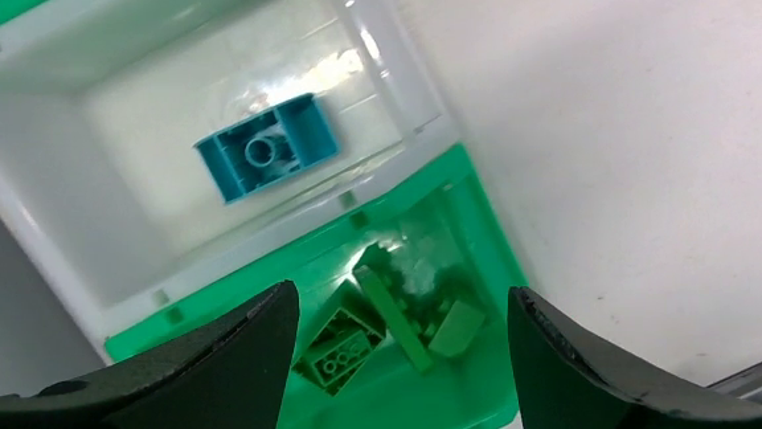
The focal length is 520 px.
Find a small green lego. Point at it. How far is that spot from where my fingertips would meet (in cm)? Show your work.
Where the fingertips would meet: pixel (400, 295), depth ≈ 14.9 cm
Small green lego: pixel (348, 330), depth ≈ 28.1 cm
Forward = object depth - fingertip depth = 28.1 - 14.9 = 13.2 cm
Right of the fingertips ≈ -3.4 cm
Down from the fingertips ≈ 3.5 cm
Total distance = √(forward² + right² + down²) = √(13.2² + (-3.4)² + 3.5²) = 14.1 cm
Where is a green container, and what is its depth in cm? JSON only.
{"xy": [398, 416], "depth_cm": 26.6}
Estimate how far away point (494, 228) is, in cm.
26.1
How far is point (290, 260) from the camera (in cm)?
21.3
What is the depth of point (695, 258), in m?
0.309
